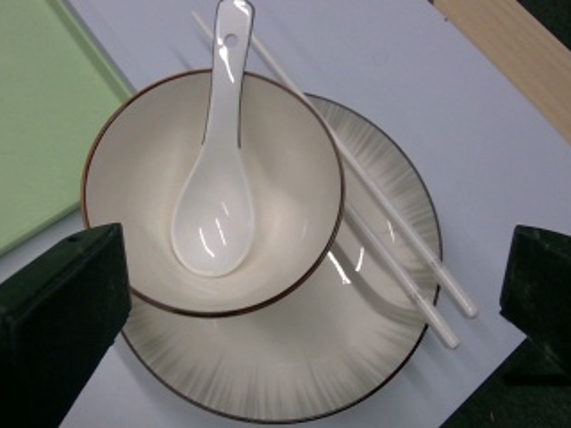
Prompt: Estimate how far the ribbed plate @ <297, 375> lies from the spoon @ <216, 191> in the physical scene. A rough figure will do.
Response: My estimate is 11 centimetres.

Prompt: Is the ribbed plate @ <297, 375> more in the foreground than the surface at <471, 245>? Return a boolean.
Response: True

Prompt: Now find how far the surface at <509, 88> is from the surface at <471, 245>. A rough figure will do.
Response: Just about 13 centimetres.

Prompt: Can you measure the surface at <293, 100> to the surface at <93, 280>? A rough figure will do.
Response: It's about 14 centimetres.

Prompt: Depth to the spoon @ <216, 191>, please. A rough figure will do.
Response: Looks like 20 centimetres.

Prompt: Could you tell me how far apart the surface at <505, 220> and the surface at <65, 193> really are? A rough figure will do.
Response: Roughly 28 centimetres.

Prompt: Guess how far the surface at <482, 202> is from the lens. A rough figure will do.
Response: 26 centimetres from the camera.

